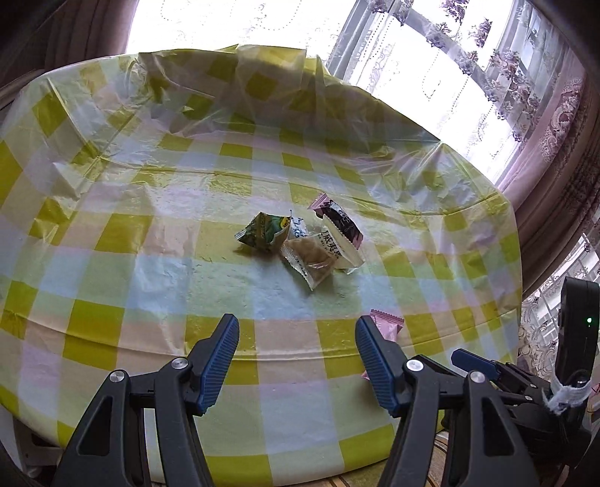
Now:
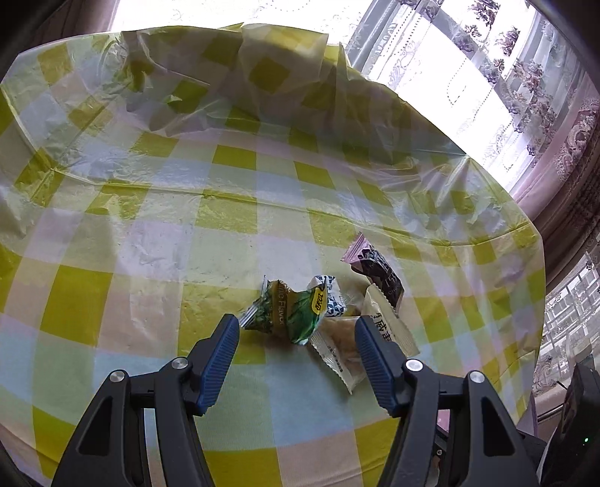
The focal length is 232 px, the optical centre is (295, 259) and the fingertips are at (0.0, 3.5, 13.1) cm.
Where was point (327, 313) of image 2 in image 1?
[294, 236]
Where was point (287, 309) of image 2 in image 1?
[265, 226]
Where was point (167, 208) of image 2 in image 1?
[188, 181]
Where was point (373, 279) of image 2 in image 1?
[333, 221]
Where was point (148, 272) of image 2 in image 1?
[177, 214]
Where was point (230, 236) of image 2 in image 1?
[231, 197]
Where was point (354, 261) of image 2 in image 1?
[317, 208]
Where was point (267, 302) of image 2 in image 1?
[253, 224]
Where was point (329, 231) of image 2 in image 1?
[304, 196]
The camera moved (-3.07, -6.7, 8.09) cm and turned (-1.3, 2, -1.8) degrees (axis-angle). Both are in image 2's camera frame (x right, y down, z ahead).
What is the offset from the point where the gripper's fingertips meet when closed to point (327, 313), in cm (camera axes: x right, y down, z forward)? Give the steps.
Same point in image 1: (294, 236)
Lens distortion: small
Without the rotation = (294, 236) rotated by (1.3, -2, 1.8) degrees = (287, 231)
Disparity in y = 231 - 313 = -82 px
Pixels from centre = 231 - 259 = -28 px
Depth = (focal length * move down - pixels from centre * move ahead) / disparity = (232 * (-6.7) - (-28) * 8.09) / (-82) = (-1554.4 - (-226.52)) / (-82) = -1327.88 / (-82) = 16.2 cm
Right of the camera ~ 2.3 cm
Down from the camera ~ 3.9 cm
Offset = (right, down, depth) - fingertips = (2.3, 3.9, 16.2) - (0.0, 3.5, 13.1) = (2.3, 0.4, 3.1) cm
Between the fingers? no
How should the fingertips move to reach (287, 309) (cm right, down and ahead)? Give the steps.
Same point in image 1: (265, 226)
Lens distortion: small
Without the rotation = (265, 226) rotated by (1.3, -2, 1.8) degrees = (258, 219)
Disparity in y = 219 - 309 = -90 px
Pixels from centre = 219 - 259 = -40 px
Depth = (focal length * move down - pixels from centre * move ahead) / disparity = (232 * (-6.7) - (-40) * 8.09) / (-90) = (-1554.4 - (-323.6)) / (-90) = -1230.8 / (-90) = 13.7 cm
Right of the camera = (x - centre x) * depth / focal length = (287 - 295) * 13.7 / 232 = -0.5 cm
Down from the camera = (y - centre y) * depth / focal length = (309 - 259) * 13.7 / 232 = 3.0 cm
Offset = (right, down, depth) - fingertips = (-0.5, 3.0, 13.7) - (0.0, 3.5, 13.1) = (-0.5, -0.5, 0.6) cm
Between the fingers? maybe
